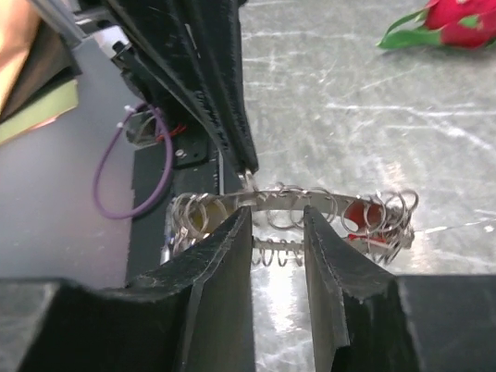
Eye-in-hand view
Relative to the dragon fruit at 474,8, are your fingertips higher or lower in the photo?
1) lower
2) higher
1) lower
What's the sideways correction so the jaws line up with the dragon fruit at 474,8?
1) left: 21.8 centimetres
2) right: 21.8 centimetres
2) right: 21.8 centimetres
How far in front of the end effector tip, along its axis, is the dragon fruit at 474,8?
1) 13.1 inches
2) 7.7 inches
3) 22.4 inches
1) 13.1 inches
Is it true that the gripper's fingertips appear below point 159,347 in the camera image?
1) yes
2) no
2) no
